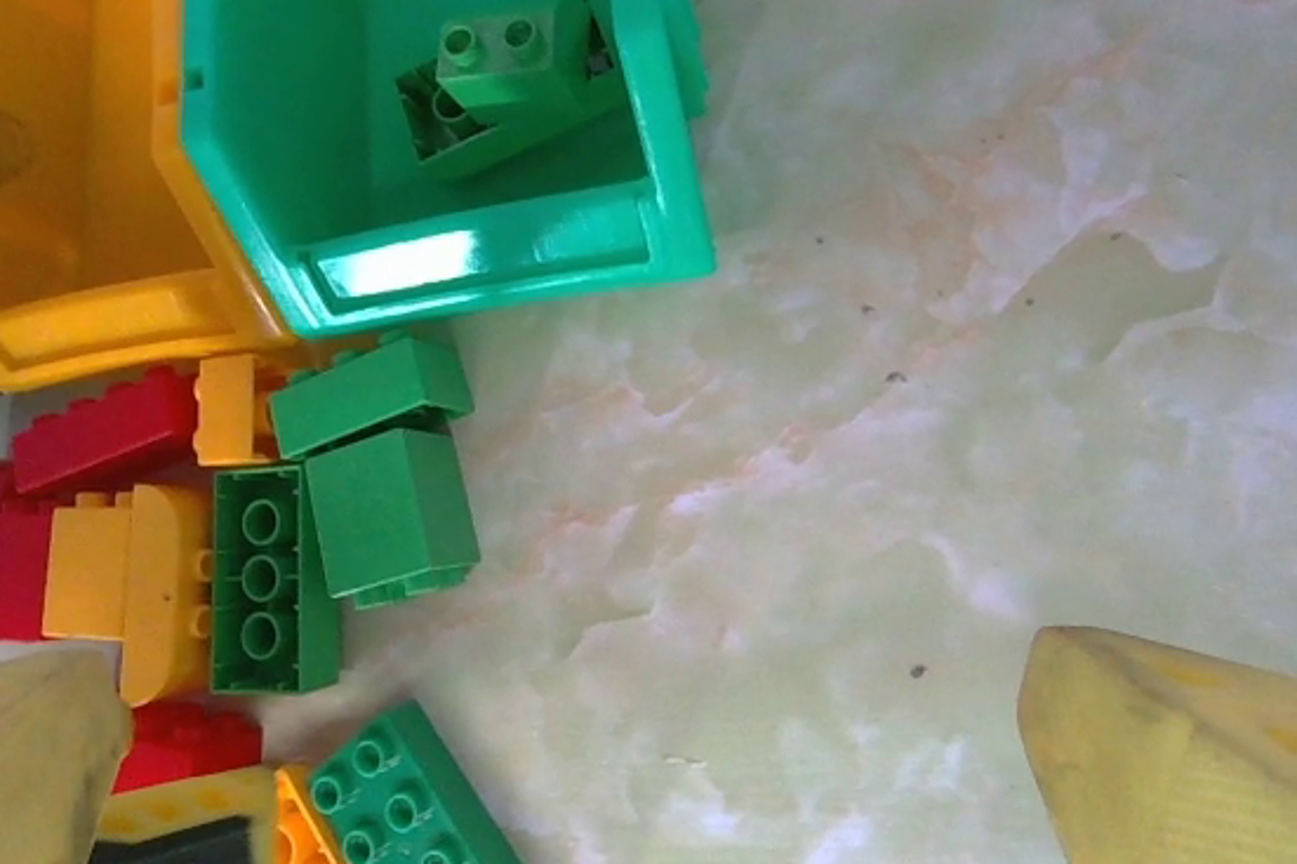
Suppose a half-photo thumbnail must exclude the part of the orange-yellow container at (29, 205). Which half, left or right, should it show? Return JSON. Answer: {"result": "right"}
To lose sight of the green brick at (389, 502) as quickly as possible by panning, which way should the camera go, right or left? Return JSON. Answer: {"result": "right"}
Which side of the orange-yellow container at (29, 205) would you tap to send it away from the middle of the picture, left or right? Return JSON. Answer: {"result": "right"}
